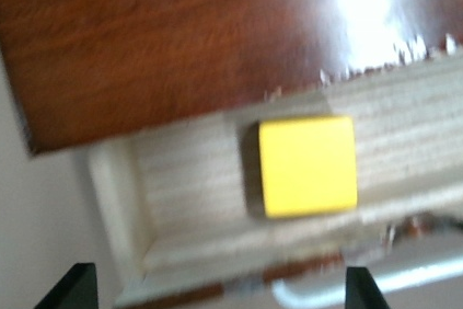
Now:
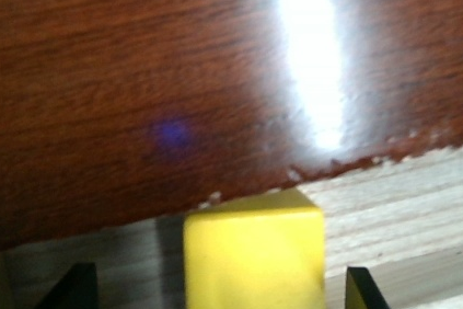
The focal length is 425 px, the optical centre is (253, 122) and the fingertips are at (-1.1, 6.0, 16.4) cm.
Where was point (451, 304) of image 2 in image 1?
[456, 190]
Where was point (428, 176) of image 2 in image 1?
[443, 107]
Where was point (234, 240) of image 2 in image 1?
[292, 138]
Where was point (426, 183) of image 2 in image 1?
[441, 111]
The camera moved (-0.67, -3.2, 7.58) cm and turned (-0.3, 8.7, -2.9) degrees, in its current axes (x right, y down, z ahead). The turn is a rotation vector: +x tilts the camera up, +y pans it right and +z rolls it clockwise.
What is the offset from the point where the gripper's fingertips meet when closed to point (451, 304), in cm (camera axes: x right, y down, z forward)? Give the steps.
Match in image 1: (456, 190)
Lens distortion: small
Without the rotation = (456, 190) rotated by (0.3, -8.7, 2.9) degrees = (378, 192)
Disparity in y = 192 - 304 = -112 px
Pixels from centre = 192 - 122 = 70 px
Depth = (focal length * move down - pixels from centre * move ahead) / disparity = (425 * (-3.2) - 70 * 7.58) / (-112) = (-1360 - 530.6) / (-112) = -1890.6 / (-112) = 16.9 cm
Right of the camera = (x - centre x) * depth / focal length = (451 - 253) * 16.9 / 425 = 7.9 cm
Down from the camera = (y - centre y) * depth / focal length = (304 - 122) * 16.9 / 425 = 7.2 cm
Offset = (right, down, depth) - fingertips = (7.9, 7.2, 16.9) - (-1.1, 6.0, 16.4) = (9.0, 1.2, 0.5) cm
Is that point where the fingertips would close? no
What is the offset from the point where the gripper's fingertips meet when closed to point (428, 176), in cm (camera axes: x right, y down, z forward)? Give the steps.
Match in image 1: (443, 107)
Lens distortion: small
Without the rotation = (443, 107) rotated by (0.3, -8.7, 2.9) degrees = (371, 113)
Disparity in y = 113 - 176 = -63 px
Pixels from centre = 113 - 122 = -9 px
Depth = (focal length * move down - pixels from centre * move ahead) / disparity = (425 * (-3.2) - (-9) * 7.58) / (-63) = (-1360 - (-68.22)) / (-63) = -1291.78 / (-63) = 20.5 cm
Right of the camera = (x - centre x) * depth / focal length = (428 - 253) * 20.5 / 425 = 8.4 cm
Down from the camera = (y - centre y) * depth / focal length = (176 - 122) * 20.5 / 425 = 2.6 cm
Offset = (right, down, depth) - fingertips = (8.4, 2.6, 20.5) - (-1.1, 6.0, 16.4) = (9.5, -3.4, 4.1) cm
Is that point where the fingertips would close? no
